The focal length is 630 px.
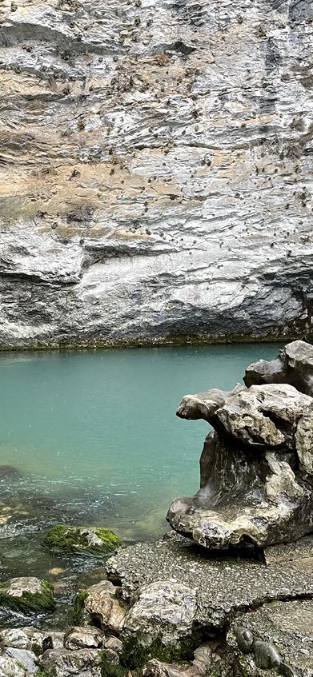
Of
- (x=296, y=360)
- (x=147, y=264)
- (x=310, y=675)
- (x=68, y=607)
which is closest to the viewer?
(x=310, y=675)

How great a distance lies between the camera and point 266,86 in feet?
119

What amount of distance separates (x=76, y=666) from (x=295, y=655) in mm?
1894

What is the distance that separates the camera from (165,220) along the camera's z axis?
34.5 m

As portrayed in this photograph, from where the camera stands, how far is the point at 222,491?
25.7ft

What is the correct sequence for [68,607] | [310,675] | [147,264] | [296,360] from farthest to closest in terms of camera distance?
[147,264]
[296,360]
[68,607]
[310,675]

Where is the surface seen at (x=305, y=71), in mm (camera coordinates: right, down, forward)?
(8520, -15312, 35692)

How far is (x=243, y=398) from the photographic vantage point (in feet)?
24.7

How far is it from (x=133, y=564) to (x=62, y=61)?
36569mm

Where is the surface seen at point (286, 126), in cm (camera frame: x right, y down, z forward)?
(740, -1204, 3542)

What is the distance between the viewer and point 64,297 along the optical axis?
3369 centimetres

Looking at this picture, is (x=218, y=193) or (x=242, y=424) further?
(x=218, y=193)

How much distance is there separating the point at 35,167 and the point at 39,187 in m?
1.72

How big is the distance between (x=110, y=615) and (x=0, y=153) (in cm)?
3405

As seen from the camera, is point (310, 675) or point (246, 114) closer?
point (310, 675)

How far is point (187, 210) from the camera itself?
34.6 m

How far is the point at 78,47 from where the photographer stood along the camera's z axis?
37.4 metres

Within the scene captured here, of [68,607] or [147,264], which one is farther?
[147,264]

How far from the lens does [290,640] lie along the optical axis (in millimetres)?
4895

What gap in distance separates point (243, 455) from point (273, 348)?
81.1 ft

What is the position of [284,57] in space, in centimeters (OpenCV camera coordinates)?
(741, -1627, 3606)

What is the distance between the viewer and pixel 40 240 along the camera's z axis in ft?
110

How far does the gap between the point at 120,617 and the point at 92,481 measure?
6.20 metres
